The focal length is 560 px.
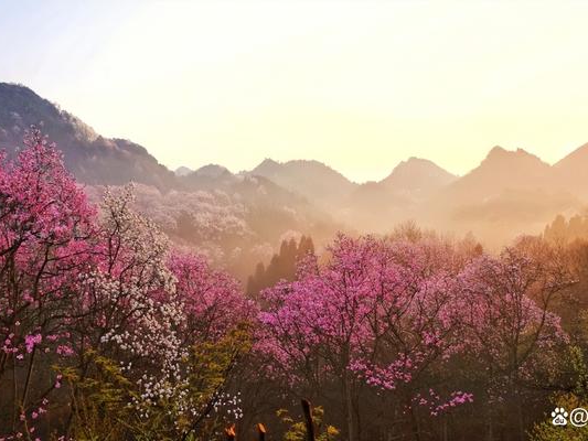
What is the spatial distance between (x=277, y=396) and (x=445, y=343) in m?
12.5

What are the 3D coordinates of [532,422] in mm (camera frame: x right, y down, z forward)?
(15615, 13273, 36579)

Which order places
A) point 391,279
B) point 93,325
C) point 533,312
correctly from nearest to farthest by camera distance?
point 93,325 → point 391,279 → point 533,312

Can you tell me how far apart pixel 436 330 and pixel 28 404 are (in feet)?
71.9

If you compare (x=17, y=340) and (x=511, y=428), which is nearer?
(x=17, y=340)

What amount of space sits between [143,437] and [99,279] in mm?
9066

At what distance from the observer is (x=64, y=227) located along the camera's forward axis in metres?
18.8

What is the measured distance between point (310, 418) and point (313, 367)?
3499 cm

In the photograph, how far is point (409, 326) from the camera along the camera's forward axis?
119 feet

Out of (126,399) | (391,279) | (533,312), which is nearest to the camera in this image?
(126,399)

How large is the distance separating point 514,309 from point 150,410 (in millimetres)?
25329

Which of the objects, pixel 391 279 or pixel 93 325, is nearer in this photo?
pixel 93 325

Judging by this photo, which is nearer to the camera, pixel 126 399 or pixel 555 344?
pixel 126 399

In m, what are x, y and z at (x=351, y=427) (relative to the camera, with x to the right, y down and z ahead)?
(2.68, 9.68, 26.01)

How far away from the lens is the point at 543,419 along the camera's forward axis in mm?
35959

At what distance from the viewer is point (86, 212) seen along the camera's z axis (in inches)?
914

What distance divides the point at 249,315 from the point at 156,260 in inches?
757

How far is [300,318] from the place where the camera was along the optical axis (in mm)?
29349

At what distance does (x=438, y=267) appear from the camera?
64.0 meters

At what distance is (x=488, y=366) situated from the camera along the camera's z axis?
34351mm

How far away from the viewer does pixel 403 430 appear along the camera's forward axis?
1512 inches

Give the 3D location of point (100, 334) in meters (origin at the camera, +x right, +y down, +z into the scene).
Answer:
(-6.79, 4.02, 19.46)

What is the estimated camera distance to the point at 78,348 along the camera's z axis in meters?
26.4
